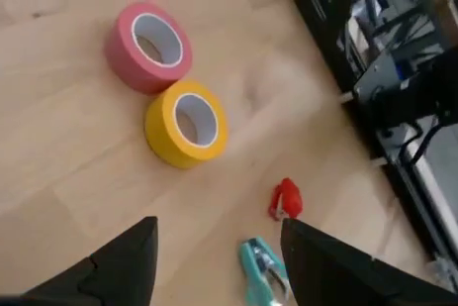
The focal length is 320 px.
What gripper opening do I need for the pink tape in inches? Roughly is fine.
2 in
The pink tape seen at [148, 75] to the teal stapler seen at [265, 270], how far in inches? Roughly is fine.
7 in
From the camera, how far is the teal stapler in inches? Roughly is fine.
10 in
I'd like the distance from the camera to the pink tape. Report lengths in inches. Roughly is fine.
9 in
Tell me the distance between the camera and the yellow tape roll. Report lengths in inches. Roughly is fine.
9 in
